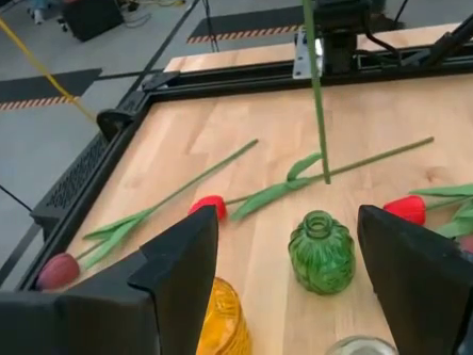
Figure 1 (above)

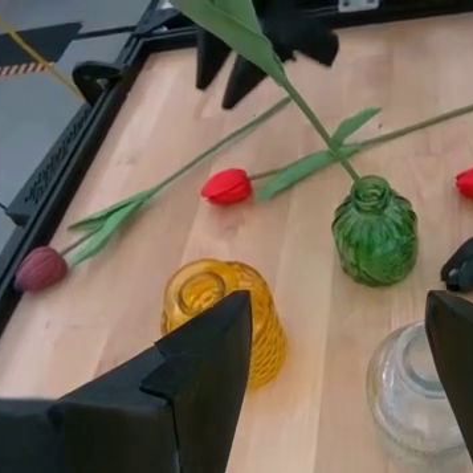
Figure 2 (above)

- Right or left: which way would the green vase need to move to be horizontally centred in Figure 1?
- left
